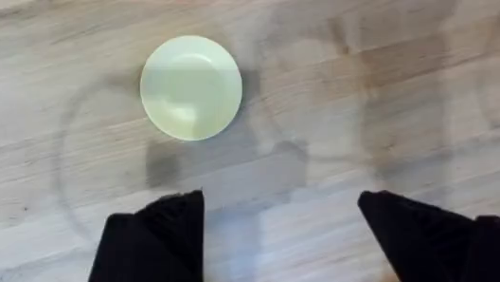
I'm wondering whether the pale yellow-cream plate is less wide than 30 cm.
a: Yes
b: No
a
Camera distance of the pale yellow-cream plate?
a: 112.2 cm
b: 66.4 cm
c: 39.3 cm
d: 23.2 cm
c
